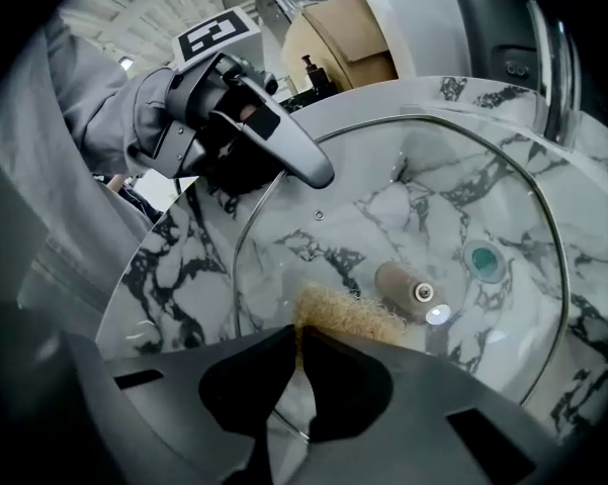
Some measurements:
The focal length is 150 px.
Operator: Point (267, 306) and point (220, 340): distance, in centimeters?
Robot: 9.5 cm
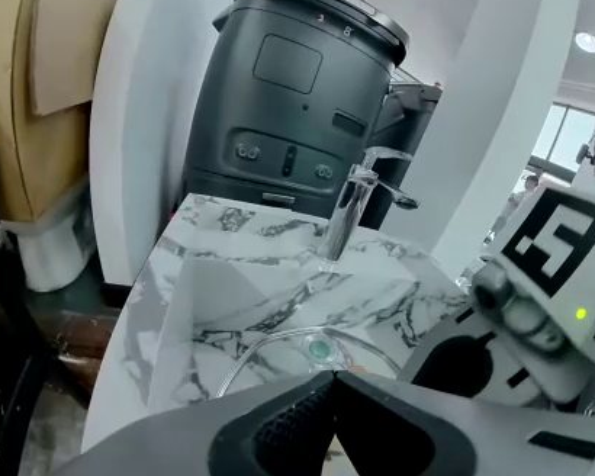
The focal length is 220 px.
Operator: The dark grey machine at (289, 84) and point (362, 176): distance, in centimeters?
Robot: 43.3 cm
